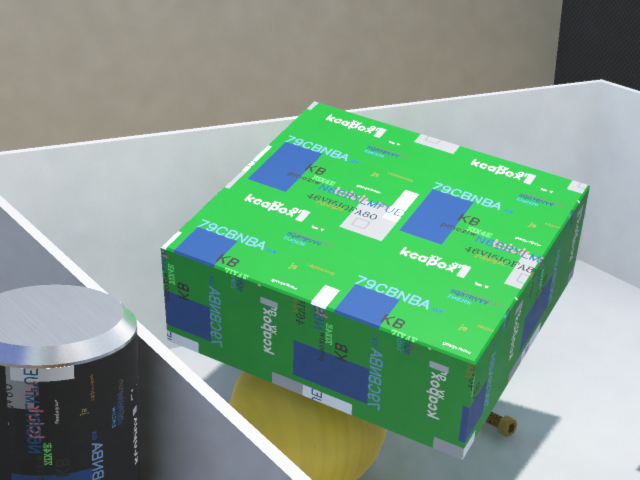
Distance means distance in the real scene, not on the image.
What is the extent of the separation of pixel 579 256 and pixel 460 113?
0.150 m

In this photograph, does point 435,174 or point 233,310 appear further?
point 435,174

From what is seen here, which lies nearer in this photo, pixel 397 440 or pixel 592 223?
pixel 397 440

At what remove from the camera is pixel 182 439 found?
1.223 feet

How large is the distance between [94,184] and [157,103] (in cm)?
291.2

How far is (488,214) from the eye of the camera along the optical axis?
19.39 inches

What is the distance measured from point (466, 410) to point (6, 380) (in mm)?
169

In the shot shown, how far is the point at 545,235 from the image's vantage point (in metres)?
0.482

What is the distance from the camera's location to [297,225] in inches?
19.07

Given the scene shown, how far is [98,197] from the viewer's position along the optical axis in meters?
0.598

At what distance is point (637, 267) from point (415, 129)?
0.172m

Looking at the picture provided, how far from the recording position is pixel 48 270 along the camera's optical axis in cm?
45.8

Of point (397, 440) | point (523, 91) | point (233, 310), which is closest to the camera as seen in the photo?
point (233, 310)

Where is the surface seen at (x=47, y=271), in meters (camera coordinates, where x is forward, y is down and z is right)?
(0.460, 0.012, -0.102)

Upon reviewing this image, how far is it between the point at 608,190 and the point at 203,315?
1.188ft

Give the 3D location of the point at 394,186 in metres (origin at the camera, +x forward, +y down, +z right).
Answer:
(0.506, -0.022, 0.031)

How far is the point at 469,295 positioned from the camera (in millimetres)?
453

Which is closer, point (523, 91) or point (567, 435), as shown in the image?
point (567, 435)

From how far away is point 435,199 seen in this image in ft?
1.640

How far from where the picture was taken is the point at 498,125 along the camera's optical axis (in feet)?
2.360

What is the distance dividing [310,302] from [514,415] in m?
0.186

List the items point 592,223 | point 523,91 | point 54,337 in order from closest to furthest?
point 54,337 → point 523,91 → point 592,223

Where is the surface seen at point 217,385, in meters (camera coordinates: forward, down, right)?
(0.612, 0.072, -0.051)
